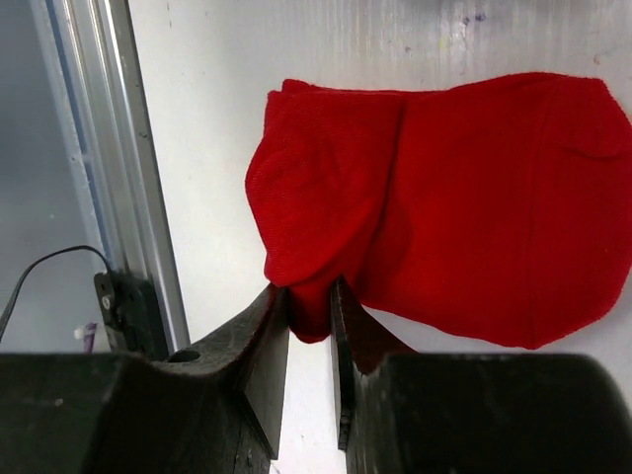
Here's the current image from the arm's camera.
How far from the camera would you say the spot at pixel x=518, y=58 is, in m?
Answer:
It's 0.112 m away.
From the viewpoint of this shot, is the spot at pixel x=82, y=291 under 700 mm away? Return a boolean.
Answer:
true
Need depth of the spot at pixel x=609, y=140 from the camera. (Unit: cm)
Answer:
9.4 cm.
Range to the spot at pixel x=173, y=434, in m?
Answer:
The depth is 0.046 m.
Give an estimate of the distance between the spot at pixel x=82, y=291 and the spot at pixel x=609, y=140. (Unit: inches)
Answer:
Roughly 14.8 in in a straight line.
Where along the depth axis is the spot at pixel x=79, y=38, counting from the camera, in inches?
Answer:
Close to 9.5 in.
